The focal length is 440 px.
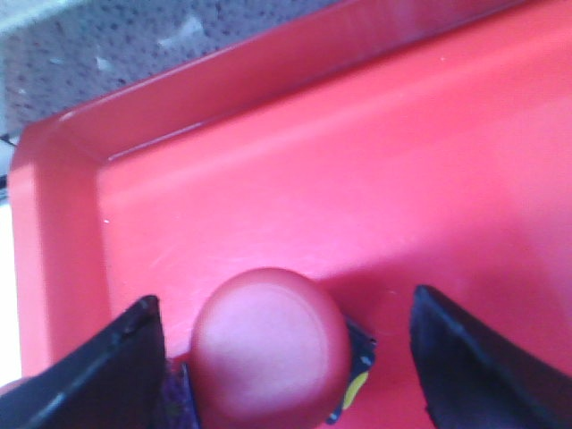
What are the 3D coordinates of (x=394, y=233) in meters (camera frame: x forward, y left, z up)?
(0.176, -0.044, -0.012)

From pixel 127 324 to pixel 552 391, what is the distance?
0.08 metres

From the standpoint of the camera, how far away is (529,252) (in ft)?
0.53

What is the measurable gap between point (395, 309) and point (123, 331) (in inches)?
4.24

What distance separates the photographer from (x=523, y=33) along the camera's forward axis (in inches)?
7.32

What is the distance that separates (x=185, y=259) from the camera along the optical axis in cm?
19.3

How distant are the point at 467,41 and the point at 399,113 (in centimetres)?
4.3

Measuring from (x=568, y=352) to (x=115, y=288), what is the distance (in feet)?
0.58

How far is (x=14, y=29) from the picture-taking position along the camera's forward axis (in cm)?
12.6

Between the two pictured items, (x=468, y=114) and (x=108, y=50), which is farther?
(x=468, y=114)

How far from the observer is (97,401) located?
78 millimetres

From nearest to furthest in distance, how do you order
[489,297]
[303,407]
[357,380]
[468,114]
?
[303,407]
[357,380]
[489,297]
[468,114]

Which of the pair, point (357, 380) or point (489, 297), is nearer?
point (357, 380)

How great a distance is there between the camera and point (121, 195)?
21.0 centimetres

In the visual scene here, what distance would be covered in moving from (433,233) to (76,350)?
13.2cm

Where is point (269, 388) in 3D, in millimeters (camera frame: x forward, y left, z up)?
(98, 3, -41)

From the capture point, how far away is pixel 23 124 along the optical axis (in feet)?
0.54

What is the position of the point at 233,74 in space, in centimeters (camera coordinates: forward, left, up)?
(17.7, 2.0, 5.2)

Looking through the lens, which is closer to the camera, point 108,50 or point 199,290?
point 108,50

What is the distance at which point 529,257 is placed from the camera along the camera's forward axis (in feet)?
0.53

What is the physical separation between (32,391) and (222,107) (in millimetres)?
146

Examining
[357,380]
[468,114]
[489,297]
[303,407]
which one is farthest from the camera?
[468,114]

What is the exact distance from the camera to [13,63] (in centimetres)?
13.7
